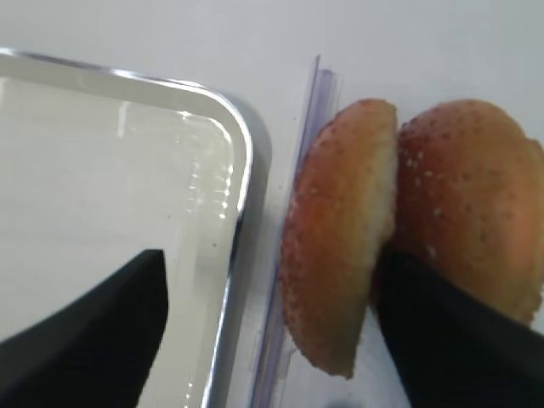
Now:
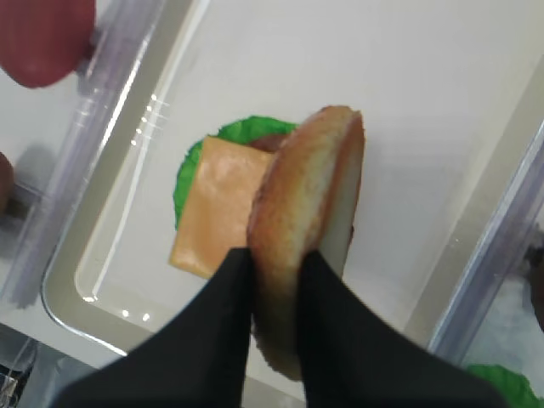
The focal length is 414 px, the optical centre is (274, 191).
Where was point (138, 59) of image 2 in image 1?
out of view
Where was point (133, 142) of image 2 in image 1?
out of view
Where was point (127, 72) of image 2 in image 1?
out of view
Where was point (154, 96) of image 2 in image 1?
out of view
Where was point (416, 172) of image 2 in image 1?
out of view
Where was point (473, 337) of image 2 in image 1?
out of view
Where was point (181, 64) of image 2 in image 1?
out of view
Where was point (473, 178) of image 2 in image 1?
out of view
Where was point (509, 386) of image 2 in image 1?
out of view
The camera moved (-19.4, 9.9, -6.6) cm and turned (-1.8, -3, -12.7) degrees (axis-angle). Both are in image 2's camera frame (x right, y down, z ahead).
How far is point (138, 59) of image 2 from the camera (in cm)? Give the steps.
Match in image 1: out of view, so can't triangulate
Estimated depth: about 27.6 cm
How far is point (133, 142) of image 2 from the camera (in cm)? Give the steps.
Match in image 1: out of view, so can't triangulate
Estimated depth: about 30.4 cm
